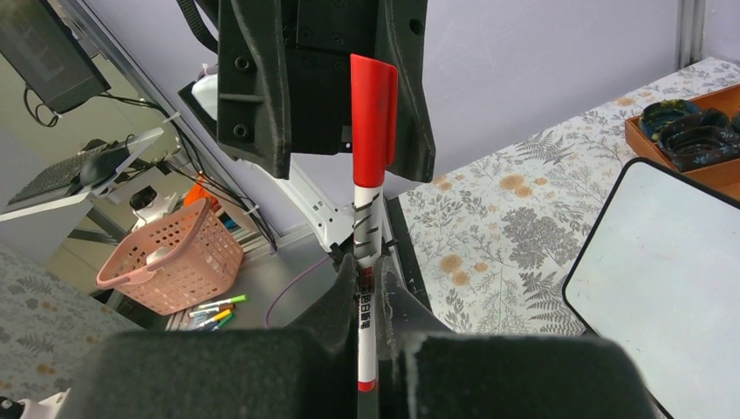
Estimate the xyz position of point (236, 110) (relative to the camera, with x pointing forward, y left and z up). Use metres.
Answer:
(0.168, 0.061, 0.046)

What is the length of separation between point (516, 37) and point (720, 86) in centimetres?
37.9

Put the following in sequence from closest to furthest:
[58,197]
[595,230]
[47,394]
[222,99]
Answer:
[222,99] → [595,230] → [58,197] → [47,394]

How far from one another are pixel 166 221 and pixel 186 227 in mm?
51

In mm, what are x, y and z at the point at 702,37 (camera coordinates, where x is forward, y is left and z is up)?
(760, -669, 360)

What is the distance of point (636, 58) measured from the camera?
0.800m

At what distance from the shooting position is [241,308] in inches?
32.34

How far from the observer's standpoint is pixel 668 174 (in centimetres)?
37.1

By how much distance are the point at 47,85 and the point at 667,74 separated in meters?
1.253

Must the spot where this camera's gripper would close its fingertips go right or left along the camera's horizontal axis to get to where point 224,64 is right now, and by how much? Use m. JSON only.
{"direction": "left", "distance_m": 0.065}

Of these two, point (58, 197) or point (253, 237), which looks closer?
point (58, 197)

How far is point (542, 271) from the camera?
0.574m

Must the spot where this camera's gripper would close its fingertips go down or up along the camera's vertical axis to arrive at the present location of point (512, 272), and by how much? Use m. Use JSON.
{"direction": "down", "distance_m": 0.075}

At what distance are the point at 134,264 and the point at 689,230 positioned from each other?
41.74 inches

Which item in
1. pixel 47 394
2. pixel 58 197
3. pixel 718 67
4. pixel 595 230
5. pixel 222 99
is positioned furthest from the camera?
pixel 47 394

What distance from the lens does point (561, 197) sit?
2.171 feet

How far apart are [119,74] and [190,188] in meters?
0.665

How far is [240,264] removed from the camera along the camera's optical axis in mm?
940

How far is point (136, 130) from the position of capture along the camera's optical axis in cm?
75.8

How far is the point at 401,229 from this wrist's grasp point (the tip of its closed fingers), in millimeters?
639

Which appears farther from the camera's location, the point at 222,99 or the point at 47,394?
the point at 47,394

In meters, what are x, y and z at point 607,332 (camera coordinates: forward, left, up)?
(0.437, -0.274, -0.138)

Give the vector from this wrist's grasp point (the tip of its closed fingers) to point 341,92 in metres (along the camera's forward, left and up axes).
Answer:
(0.042, 0.015, 0.080)

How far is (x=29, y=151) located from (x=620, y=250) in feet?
9.293

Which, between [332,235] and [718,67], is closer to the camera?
[332,235]

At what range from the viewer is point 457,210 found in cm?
75.3

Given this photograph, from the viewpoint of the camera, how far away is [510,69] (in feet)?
2.576
